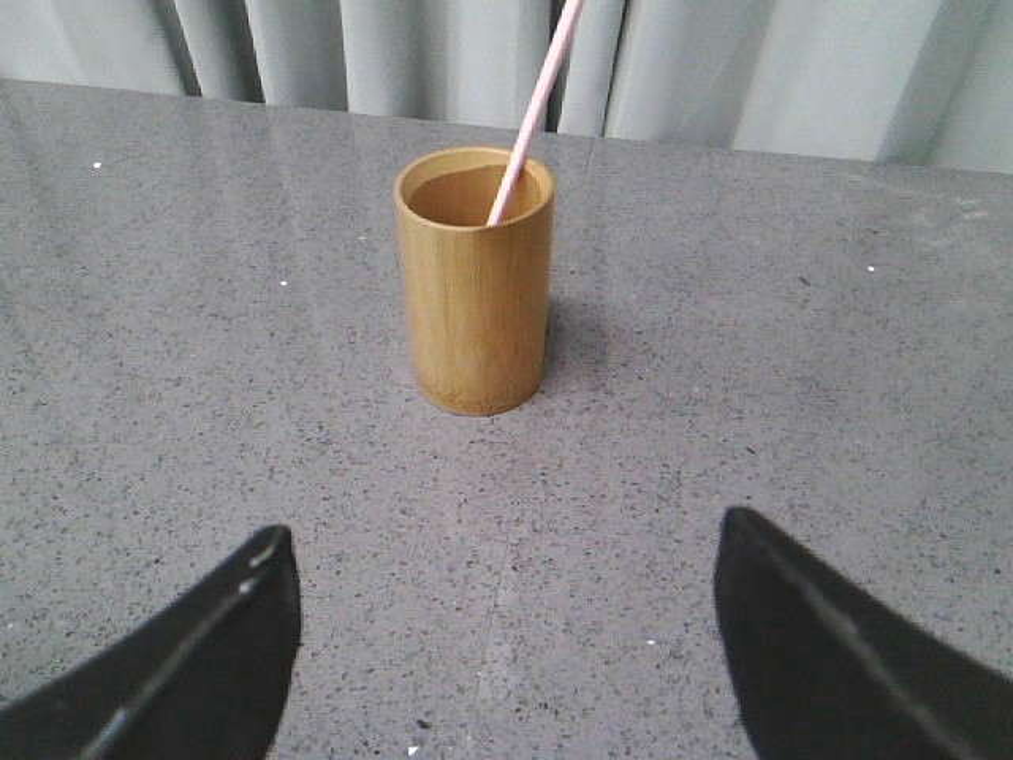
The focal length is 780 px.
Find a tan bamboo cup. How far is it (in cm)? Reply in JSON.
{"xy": [477, 277], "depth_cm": 37.7}
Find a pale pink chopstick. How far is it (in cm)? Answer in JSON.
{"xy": [561, 43], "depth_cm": 39.4}
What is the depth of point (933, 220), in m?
0.611
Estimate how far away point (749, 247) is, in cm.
58.1
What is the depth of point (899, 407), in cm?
46.1
